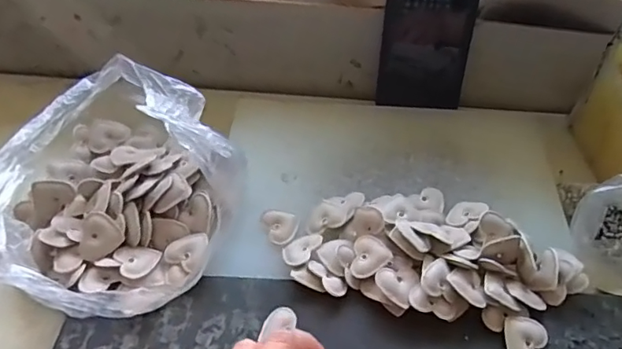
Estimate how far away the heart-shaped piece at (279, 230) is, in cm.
42.5
